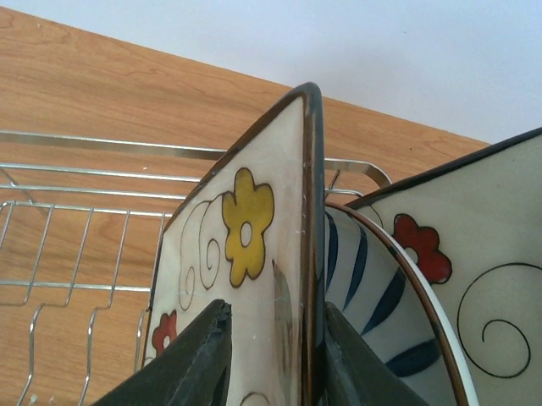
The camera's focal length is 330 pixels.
[request] Pushing it away from the image centre, which direction does the rack at [59, 211] go: left or right?
[reply] left
[request] To reach the floral plate at [466, 217] from the image centre, should the gripper move away from or towards the image's right edge?
[reply] towards
